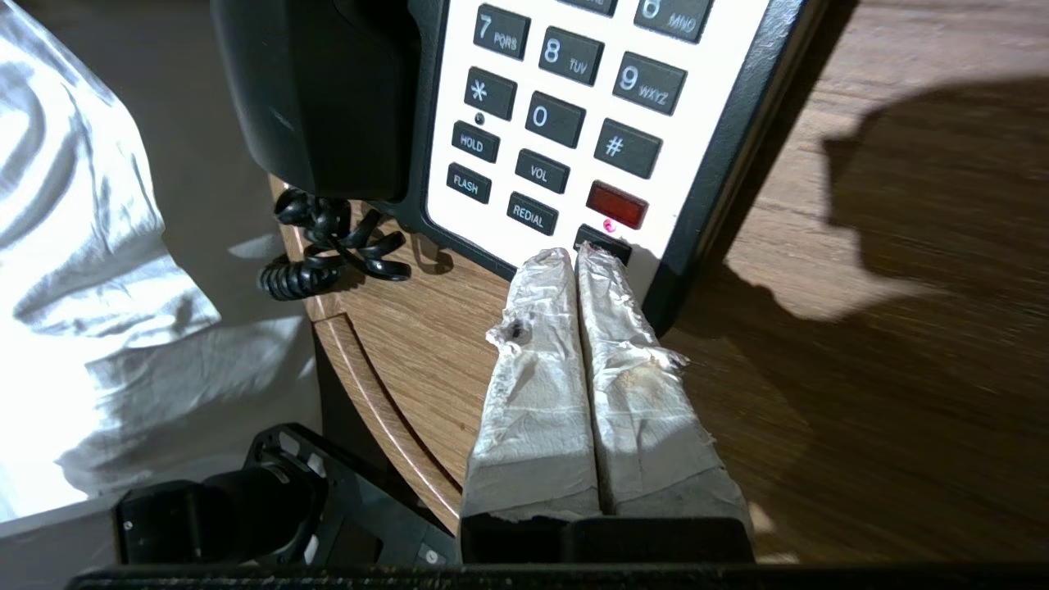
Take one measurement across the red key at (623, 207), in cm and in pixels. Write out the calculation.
Actual span ≈ 1.4 cm
Endpoints: (590, 192), (643, 217)
Apparent span = sqrt((643 - 590)^2 + (217 - 192)^2) = 59 px
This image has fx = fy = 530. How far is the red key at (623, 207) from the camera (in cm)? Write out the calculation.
Distance from the camera = focal length * actual span / apparent span = 530 * 1.4 / 59 = 12.6 cm
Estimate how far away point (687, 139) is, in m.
0.109
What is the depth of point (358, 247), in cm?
17.7
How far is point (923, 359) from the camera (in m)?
0.129
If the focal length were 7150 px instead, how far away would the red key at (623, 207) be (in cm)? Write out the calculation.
Distance from the camera = focal length * actual span / apparent span = 7150 * 1.4 / 59 = 169.7 cm
